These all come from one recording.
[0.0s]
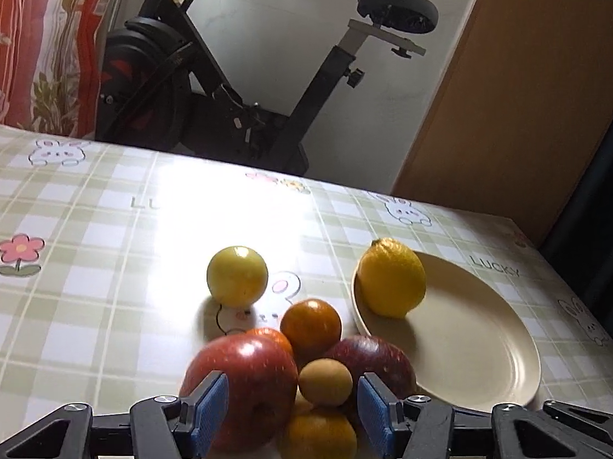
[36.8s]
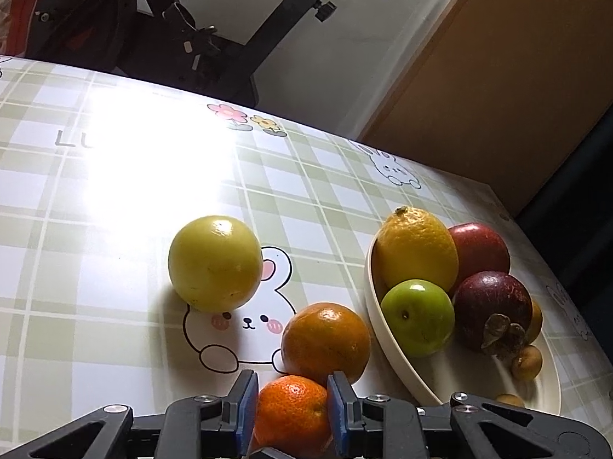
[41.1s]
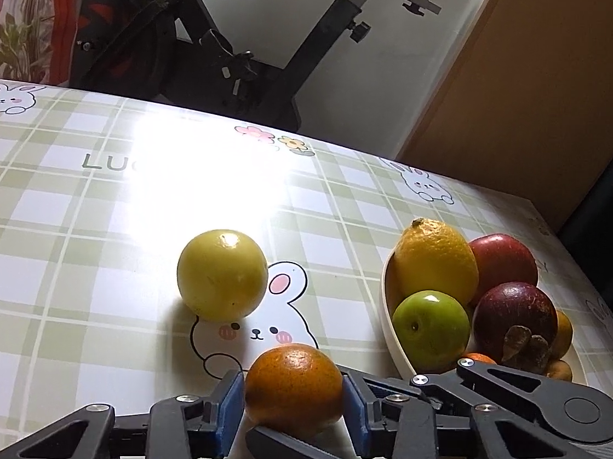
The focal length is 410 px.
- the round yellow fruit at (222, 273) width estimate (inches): 1.7
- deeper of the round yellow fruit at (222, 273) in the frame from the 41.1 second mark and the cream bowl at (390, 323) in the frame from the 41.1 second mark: cream bowl
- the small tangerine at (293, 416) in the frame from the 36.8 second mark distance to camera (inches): 6.0
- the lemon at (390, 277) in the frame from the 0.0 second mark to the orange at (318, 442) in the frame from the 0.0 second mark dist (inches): 6.5
